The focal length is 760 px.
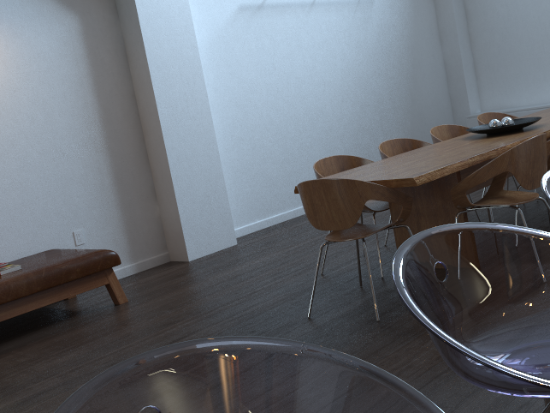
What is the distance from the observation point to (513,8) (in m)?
10.0

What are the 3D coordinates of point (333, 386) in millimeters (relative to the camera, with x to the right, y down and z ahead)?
(82, 251, 1075)

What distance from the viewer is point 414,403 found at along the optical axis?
1.02 meters

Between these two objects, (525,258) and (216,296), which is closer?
(525,258)

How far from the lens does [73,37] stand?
6.78 m

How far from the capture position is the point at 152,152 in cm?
721

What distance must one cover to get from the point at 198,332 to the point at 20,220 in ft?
7.81

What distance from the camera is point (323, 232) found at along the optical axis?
7282 mm

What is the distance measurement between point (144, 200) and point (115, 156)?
1.64 feet

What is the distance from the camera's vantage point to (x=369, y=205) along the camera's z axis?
18.2ft

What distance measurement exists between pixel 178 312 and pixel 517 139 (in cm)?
265

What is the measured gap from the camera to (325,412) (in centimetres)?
107

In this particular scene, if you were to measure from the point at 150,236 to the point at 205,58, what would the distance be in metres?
1.90

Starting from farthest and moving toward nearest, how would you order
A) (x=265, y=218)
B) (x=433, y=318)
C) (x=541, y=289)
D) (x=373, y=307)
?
1. (x=265, y=218)
2. (x=373, y=307)
3. (x=541, y=289)
4. (x=433, y=318)

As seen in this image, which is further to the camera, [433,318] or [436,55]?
[436,55]

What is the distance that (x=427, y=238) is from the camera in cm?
143

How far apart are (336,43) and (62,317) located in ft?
15.9

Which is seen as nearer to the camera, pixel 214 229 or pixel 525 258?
pixel 525 258

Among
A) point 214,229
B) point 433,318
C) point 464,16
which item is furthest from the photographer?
point 464,16

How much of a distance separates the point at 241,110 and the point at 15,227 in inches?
106

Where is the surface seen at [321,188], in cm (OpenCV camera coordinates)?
(27, -11, 435)

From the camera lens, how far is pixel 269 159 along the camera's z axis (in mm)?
8312

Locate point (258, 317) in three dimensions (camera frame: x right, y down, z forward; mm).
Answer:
(-99, 697, 4851)
